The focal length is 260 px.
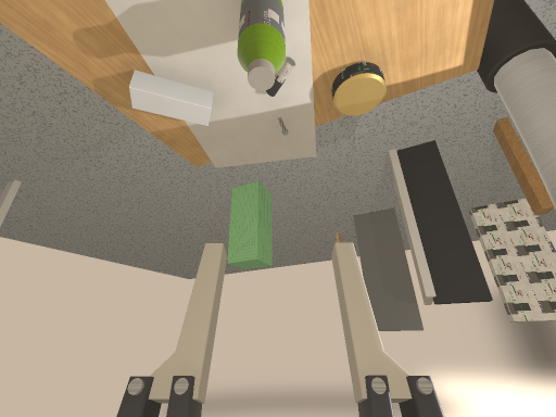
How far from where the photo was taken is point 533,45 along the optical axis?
0.370 meters

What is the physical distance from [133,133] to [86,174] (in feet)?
2.528

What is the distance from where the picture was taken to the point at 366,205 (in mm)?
2742

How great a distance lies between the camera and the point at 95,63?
0.403 meters

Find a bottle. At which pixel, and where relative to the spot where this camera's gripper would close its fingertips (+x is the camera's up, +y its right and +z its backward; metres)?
(262, 41), offset (0.200, -0.017, -0.147)

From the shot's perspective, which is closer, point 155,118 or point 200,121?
point 200,121

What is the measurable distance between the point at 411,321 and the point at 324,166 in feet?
5.297

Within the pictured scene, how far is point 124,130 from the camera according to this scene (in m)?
1.675

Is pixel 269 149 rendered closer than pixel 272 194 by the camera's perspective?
Yes

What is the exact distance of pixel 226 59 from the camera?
15.76 inches

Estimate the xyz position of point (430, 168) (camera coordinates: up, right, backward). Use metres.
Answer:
(0.268, 1.031, -1.752)

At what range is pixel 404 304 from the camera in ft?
7.922

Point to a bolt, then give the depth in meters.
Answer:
(282, 127), 0.522 meters

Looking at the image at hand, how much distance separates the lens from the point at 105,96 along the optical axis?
0.457 meters

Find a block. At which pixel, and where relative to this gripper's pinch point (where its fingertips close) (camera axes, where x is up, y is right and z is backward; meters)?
(171, 98), offset (0.198, -0.172, -0.285)

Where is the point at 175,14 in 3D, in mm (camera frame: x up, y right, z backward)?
(257, -136, -343)

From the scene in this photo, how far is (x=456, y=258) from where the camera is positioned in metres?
1.491

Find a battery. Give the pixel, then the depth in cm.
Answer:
[281, 76], 40.9 cm

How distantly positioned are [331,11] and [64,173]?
8.206 feet

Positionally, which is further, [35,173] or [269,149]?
[35,173]

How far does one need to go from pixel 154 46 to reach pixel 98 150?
6.031 ft

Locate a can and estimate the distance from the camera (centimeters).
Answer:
[358, 88], 41.2 centimeters
